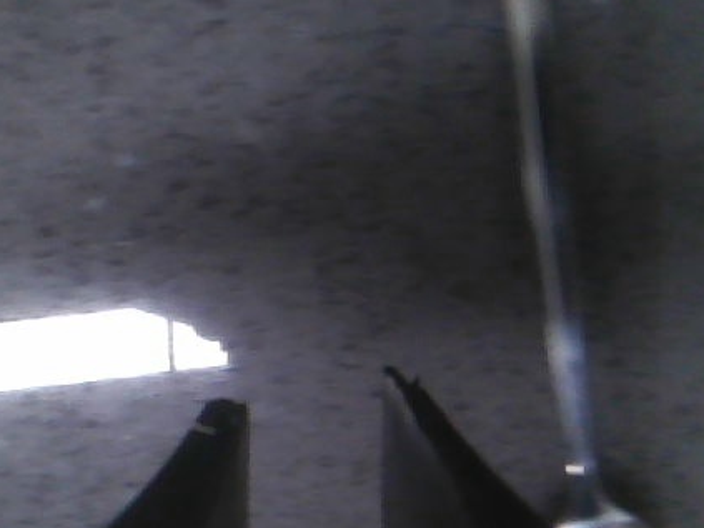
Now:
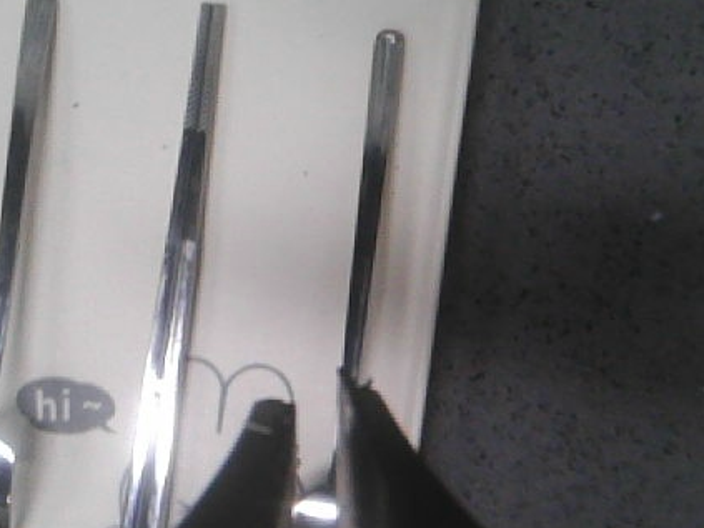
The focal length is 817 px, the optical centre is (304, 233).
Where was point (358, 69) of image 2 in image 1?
out of view
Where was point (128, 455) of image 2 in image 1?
out of view
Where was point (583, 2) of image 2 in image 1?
out of view
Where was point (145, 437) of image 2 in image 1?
out of view
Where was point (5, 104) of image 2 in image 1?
out of view
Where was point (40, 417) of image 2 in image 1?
out of view
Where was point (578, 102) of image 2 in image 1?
out of view
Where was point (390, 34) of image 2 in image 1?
out of view
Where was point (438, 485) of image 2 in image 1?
on the gripper
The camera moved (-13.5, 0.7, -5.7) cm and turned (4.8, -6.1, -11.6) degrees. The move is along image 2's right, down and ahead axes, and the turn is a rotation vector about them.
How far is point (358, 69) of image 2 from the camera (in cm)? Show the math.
Match in image 1: out of view, so can't triangulate
Estimated depth ≈ 25.7 cm
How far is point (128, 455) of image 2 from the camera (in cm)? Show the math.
Match in image 1: out of view, so can't triangulate
Estimated depth ≈ 26.4 cm
